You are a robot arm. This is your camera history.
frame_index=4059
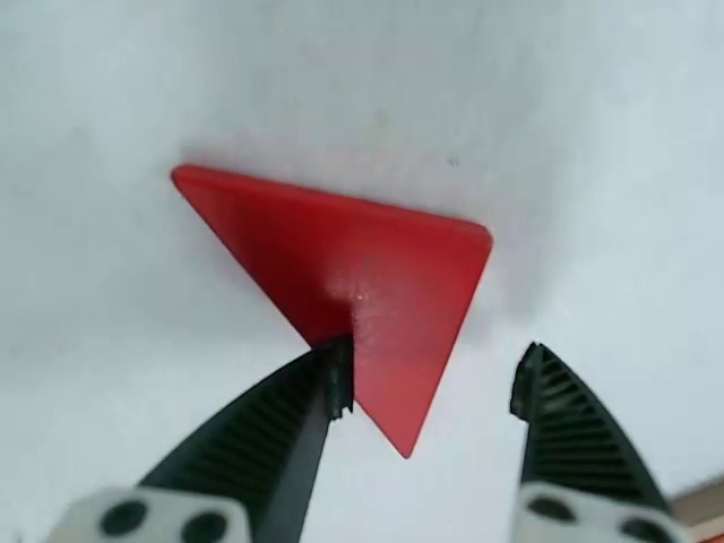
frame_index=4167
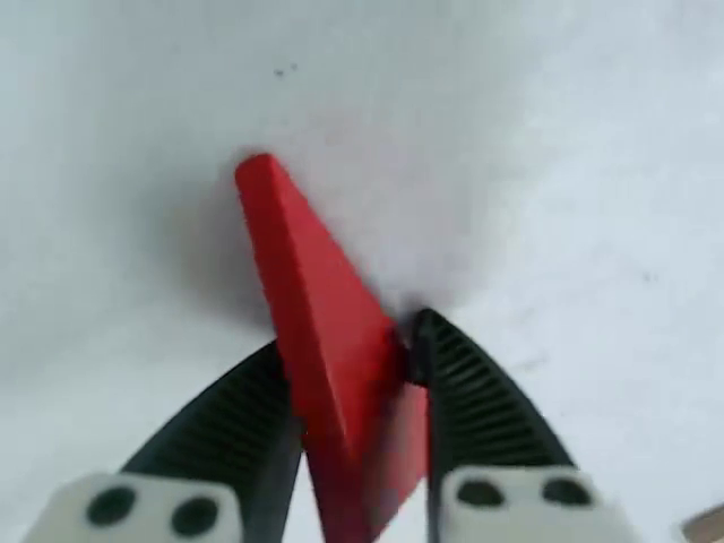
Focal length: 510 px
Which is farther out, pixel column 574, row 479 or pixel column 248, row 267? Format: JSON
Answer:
{"estimate": "pixel column 248, row 267"}
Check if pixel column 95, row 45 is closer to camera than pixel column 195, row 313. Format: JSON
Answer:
{"estimate": true}
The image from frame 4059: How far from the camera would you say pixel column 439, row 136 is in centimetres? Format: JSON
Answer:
{"estimate_cm": 9.9}
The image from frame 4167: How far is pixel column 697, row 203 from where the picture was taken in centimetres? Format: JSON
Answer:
{"estimate_cm": 11.2}
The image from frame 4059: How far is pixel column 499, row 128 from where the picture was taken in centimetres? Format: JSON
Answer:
{"estimate_cm": 9.9}
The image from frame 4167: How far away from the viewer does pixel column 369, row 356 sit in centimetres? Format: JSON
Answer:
{"estimate_cm": 11.7}
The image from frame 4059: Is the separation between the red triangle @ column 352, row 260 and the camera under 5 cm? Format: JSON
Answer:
{"estimate": false}
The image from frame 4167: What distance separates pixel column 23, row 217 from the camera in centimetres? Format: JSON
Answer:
{"estimate_cm": 10.8}
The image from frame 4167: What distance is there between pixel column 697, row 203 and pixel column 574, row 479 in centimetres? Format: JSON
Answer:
{"estimate_cm": 7.0}
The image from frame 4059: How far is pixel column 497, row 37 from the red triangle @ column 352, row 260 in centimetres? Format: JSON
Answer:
{"estimate_cm": 5.1}
